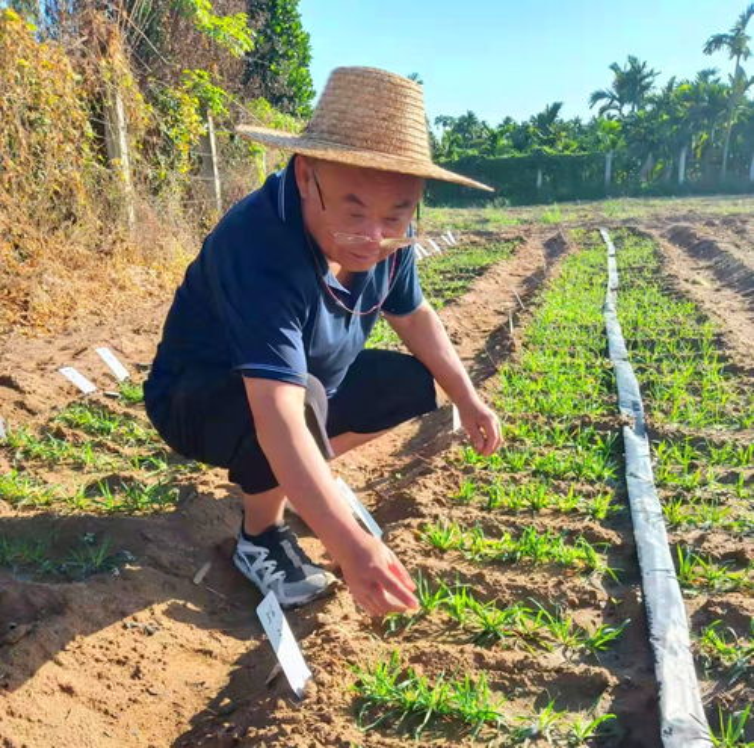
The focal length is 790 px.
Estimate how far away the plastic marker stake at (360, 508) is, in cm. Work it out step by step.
Opposite edges: (336, 480), (381, 538)
Real span ~ 21.7 cm
Apparent span = sqrt((381 - 336)**2 + (538 - 480)**2) = 73 px
Depth = focal length * real span / apparent span = 790 * 21.7 / 73 = 234.8 cm
